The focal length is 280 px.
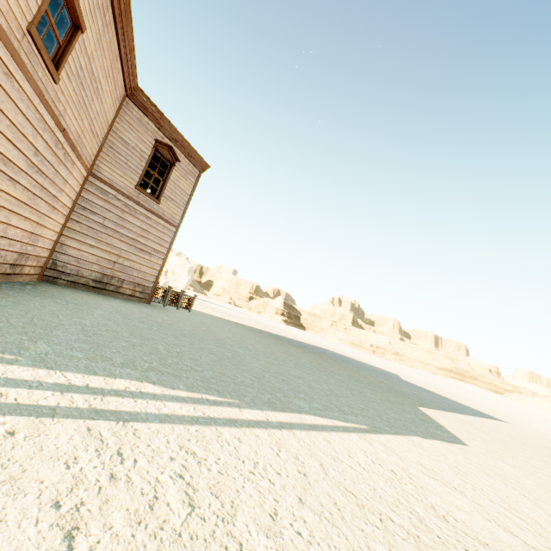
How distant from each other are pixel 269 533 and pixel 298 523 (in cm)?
26

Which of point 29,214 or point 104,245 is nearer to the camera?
point 29,214

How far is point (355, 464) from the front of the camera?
2.98 meters

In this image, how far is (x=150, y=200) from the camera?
36.3 feet

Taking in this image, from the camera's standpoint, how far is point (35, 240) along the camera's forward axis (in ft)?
23.3

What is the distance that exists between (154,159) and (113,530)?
12.1m

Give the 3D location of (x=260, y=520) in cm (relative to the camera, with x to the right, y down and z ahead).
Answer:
(-9, 152, 171)

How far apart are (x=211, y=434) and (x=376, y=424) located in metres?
3.61

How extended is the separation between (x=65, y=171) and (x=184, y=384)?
6951 mm

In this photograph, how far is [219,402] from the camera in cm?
343

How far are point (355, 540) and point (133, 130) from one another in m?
11.9

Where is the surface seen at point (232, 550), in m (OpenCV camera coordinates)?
(-0.23, 1.43, 1.44)

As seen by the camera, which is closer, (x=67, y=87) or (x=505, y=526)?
(x=505, y=526)

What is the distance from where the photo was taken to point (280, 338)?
18.7 meters

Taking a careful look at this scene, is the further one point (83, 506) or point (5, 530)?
point (83, 506)

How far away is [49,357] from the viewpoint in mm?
3059

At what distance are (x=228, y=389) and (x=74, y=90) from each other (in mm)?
7184

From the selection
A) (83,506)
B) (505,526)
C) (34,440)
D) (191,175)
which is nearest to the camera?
(83,506)

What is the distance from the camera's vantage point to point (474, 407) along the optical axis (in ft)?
53.2

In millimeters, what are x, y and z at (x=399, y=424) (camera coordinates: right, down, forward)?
(2456, 2969, 5477)

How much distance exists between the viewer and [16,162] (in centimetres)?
516

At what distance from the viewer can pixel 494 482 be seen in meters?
3.94

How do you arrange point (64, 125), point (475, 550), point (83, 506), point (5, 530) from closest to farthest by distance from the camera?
1. point (5, 530)
2. point (83, 506)
3. point (475, 550)
4. point (64, 125)
